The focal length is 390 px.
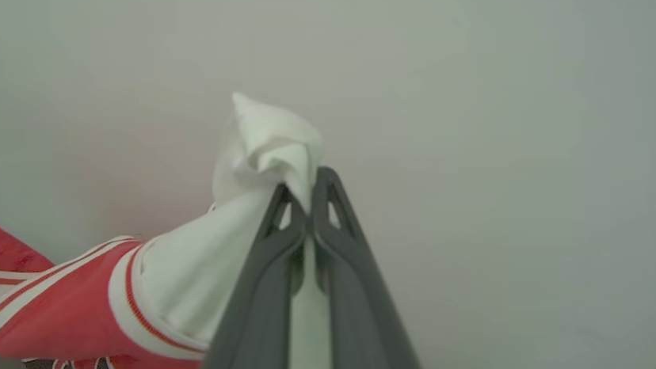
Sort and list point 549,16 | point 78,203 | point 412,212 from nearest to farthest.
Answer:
point 549,16
point 412,212
point 78,203

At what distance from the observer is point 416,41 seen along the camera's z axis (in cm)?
25.2

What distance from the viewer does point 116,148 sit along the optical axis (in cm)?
33.9

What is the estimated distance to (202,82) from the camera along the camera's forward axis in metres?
0.292

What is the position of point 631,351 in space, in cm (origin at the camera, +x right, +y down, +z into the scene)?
(26.2, 14.5, 34.9)

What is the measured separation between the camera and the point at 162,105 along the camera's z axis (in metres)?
0.308

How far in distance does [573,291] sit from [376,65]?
0.806ft

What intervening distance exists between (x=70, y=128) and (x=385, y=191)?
11.40 inches

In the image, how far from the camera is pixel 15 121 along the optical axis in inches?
13.59

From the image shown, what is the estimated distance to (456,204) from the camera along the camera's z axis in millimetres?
307

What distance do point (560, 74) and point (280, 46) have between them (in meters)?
0.185

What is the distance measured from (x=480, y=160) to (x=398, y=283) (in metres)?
0.136

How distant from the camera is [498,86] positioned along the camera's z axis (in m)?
0.257

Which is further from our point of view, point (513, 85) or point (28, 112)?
point (28, 112)

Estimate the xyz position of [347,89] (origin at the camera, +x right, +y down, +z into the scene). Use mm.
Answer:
(14, -69, 275)

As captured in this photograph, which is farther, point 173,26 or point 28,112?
point 28,112

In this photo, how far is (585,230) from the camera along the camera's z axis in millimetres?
299
